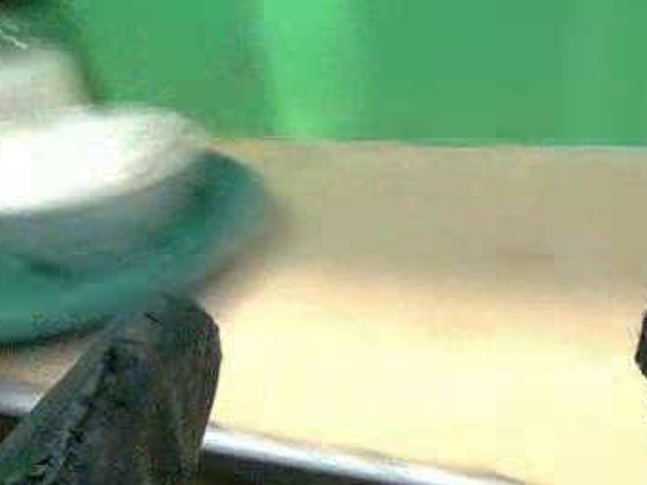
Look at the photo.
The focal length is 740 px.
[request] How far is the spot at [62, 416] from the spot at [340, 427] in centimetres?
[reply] ~23.7 cm.
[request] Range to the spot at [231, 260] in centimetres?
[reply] ~43.2 cm.
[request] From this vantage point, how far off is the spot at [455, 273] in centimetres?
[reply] ~39.0 cm.
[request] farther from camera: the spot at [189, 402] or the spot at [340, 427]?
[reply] The spot at [340, 427].
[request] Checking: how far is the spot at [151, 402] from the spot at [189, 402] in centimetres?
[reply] ~1.4 cm.
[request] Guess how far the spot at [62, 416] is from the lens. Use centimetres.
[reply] ~6.8 cm.
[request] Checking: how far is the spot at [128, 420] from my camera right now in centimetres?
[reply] ~7.3 cm.
